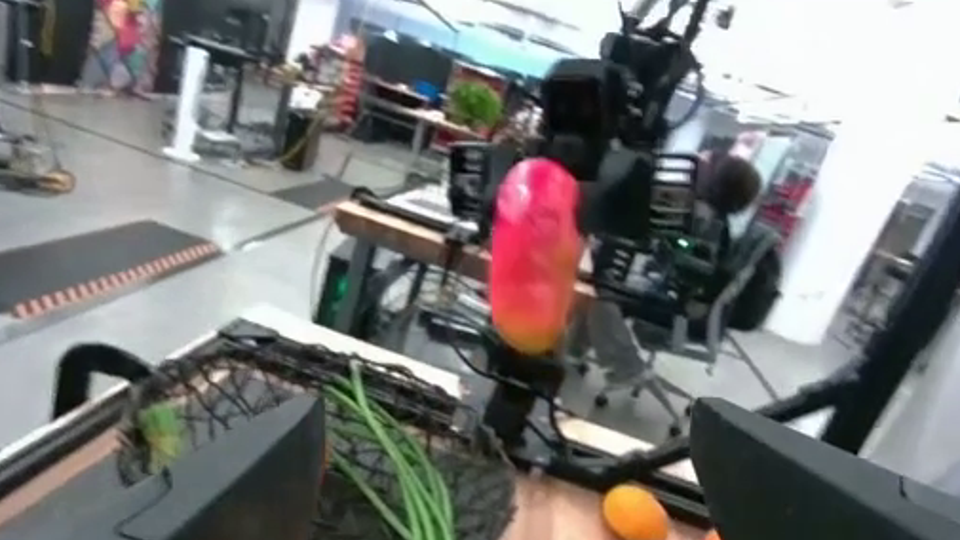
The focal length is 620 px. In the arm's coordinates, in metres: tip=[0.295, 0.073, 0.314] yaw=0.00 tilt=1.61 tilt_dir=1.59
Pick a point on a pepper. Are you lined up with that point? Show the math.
Pepper: at (537, 255)
Going straight down, the gripper lands: below the picture
Gap right in the picture ≈ 0.035 m
Gap up in the picture ≈ 0.257 m
Picture right, in the arm's axes = (cos(yaw), sin(yaw)) = (cos(0.00), sin(0.00)) = (1.000, 0.000)
Picture up, in the arm's axes = (-sin(yaw), cos(yaw)) = (0.000, 1.000)
Move = gap right × picture right + gap up × picture up = 0.035 × (1.000, 0.000) + 0.257 × (0.000, 1.000) = (0.035, 0.257) m
New position = tip + move = (0.295, 0.073) + (0.035, 0.257) = (0.330, 0.330) m
Length of the move = √(0.035² + 0.257²) = 0.259 m
Lined up (within 0.02 m)? 0.259 ≥ 0.02, so no
